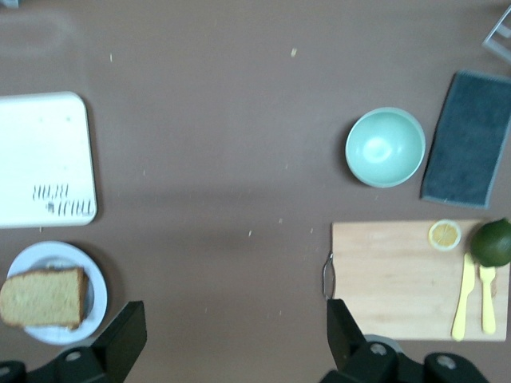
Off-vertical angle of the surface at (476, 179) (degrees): 89°
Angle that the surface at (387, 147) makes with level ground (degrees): 14°
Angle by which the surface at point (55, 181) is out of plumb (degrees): 90°
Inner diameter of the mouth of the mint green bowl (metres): 0.125m
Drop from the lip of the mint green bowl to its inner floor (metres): 0.043m
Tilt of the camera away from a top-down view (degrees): 8°
